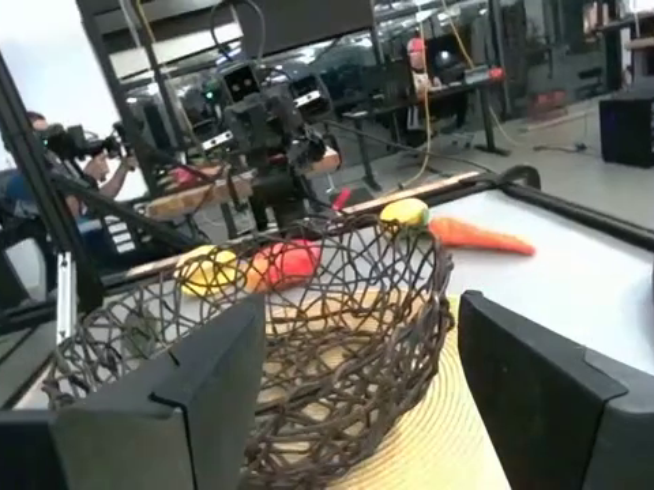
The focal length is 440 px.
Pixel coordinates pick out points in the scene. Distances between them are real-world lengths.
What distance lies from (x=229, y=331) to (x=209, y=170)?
6.124 ft

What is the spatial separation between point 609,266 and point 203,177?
5.199ft

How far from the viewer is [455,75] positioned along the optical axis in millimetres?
4322

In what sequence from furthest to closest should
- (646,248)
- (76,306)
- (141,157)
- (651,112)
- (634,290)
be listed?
(651,112) > (141,157) > (76,306) > (646,248) > (634,290)

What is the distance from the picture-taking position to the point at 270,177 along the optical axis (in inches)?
27.97

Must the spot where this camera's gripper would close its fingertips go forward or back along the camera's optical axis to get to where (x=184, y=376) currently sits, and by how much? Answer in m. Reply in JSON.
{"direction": "back", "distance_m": 0.043}

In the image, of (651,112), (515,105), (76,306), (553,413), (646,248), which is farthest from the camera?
(515,105)

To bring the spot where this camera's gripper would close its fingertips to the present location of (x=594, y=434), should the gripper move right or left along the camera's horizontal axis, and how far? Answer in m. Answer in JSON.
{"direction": "right", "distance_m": 0.026}

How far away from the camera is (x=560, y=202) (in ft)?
2.06

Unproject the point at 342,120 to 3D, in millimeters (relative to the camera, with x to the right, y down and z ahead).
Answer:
(157, -1249, 4416)

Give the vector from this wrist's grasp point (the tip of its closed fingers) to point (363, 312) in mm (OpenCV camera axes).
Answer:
(26, 51, 340)

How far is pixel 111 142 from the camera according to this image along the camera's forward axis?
2.14 metres

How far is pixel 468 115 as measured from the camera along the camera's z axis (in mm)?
4648

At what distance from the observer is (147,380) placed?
0.213 feet

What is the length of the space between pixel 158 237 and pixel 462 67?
4.48m

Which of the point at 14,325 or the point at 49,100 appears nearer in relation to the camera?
the point at 14,325

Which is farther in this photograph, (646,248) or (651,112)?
(651,112)

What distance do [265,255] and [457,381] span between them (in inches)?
13.16

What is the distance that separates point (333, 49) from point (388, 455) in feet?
14.94

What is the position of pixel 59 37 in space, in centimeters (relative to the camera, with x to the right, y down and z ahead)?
(-192.7, -149.6, 314.0)

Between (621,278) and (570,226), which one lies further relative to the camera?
(570,226)

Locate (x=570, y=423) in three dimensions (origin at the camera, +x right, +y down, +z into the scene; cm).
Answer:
(3.6, 2.6, 6.5)

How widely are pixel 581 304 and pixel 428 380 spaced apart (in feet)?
0.69

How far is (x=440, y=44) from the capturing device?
4.45 metres

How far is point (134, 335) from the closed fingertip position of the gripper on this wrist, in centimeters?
37.2

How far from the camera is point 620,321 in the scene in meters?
0.37

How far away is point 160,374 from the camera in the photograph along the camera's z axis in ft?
0.22
